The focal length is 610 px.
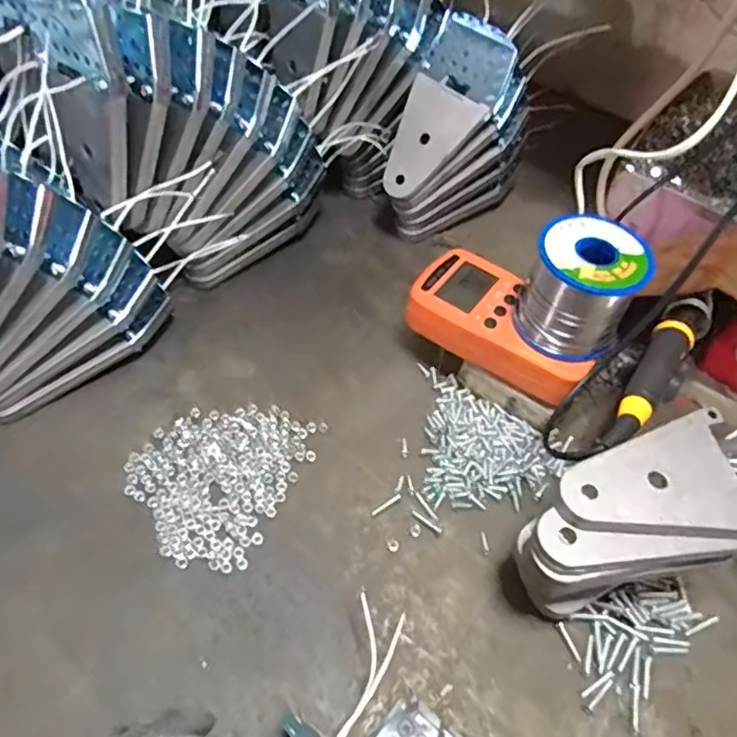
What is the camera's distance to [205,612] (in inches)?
13.36

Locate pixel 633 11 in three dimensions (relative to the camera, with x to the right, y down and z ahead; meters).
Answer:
(0.261, -0.350, 0.601)

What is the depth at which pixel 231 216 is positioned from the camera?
454 millimetres

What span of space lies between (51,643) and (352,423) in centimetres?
21.6

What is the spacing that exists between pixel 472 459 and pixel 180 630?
8.08 inches

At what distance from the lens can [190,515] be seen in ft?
1.216

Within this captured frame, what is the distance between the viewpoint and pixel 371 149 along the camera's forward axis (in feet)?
1.737

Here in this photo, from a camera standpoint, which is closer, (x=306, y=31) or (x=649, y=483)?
(x=649, y=483)

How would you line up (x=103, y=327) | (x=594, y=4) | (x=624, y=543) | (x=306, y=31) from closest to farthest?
(x=624, y=543)
(x=103, y=327)
(x=306, y=31)
(x=594, y=4)

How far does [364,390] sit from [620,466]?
0.191 m

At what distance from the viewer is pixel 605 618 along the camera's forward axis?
1.155 feet

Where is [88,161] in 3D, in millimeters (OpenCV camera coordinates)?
(-175, -129, 379)

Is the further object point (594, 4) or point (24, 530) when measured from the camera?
point (594, 4)

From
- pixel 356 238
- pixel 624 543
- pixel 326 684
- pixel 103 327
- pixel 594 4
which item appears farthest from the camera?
pixel 594 4

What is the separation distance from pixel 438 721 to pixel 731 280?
0.329m

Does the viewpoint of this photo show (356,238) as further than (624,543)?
Yes

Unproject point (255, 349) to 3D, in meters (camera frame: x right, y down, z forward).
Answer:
(-0.084, -0.014, 0.451)

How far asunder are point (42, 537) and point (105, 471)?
0.169 ft

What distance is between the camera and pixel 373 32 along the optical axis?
1.473 ft

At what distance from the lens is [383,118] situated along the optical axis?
513 mm

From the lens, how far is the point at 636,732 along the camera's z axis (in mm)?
321

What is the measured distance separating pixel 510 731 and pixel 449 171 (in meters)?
0.397

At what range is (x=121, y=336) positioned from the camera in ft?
1.364
